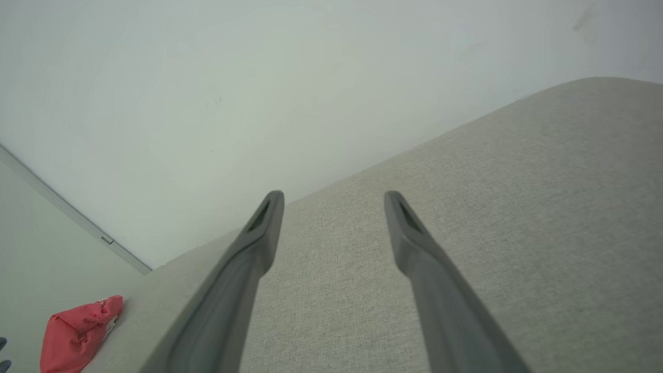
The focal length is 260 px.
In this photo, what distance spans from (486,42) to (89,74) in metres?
0.907

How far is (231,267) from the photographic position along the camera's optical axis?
0.243 ft

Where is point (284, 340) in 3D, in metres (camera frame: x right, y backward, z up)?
(-0.047, -0.253, -0.157)

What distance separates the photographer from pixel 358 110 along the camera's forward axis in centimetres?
58.7

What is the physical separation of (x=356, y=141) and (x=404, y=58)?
0.208m

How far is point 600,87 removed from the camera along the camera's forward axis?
33.2 cm

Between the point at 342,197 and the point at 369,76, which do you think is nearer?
the point at 342,197

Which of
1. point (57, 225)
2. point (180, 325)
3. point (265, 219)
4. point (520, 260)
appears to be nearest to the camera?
point (180, 325)

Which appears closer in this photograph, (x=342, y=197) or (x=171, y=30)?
(x=342, y=197)

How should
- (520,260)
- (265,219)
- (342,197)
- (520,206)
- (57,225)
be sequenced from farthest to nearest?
1. (57,225)
2. (342,197)
3. (520,206)
4. (520,260)
5. (265,219)

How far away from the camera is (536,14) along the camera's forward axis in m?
0.470

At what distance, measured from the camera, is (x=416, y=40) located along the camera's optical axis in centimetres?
50.9

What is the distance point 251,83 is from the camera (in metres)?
0.575

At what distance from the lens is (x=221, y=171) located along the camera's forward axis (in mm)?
697

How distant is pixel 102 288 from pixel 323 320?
91.8 cm

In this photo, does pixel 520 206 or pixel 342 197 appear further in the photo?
pixel 342 197

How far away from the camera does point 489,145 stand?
339 millimetres

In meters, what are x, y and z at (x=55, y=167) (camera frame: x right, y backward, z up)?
(-0.837, -0.728, 0.052)

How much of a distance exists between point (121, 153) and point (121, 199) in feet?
0.562

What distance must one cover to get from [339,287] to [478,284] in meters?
0.133

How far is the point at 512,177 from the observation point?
27.2cm

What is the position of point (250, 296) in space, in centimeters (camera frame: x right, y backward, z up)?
(-2.4, -7.4, -3.3)

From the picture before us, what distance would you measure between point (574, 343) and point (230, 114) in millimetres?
668
